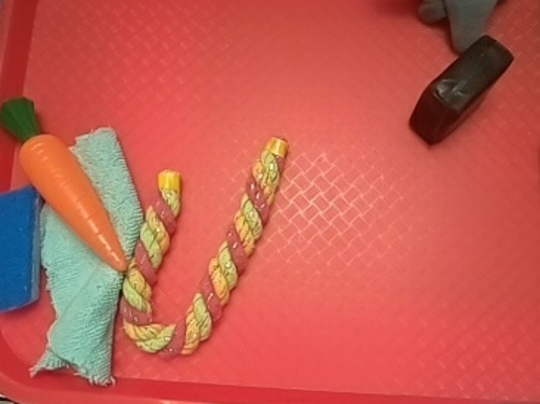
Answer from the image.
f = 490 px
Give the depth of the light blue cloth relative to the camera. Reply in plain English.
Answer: The light blue cloth sits 26.9 centimetres from the camera.
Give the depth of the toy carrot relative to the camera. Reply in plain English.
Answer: The toy carrot sits 26.6 centimetres from the camera.
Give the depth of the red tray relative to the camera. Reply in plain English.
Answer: The red tray sits 27.2 centimetres from the camera.
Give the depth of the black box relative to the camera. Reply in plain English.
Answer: The black box sits 24.3 centimetres from the camera.
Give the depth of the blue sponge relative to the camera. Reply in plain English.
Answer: The blue sponge sits 27.1 centimetres from the camera.
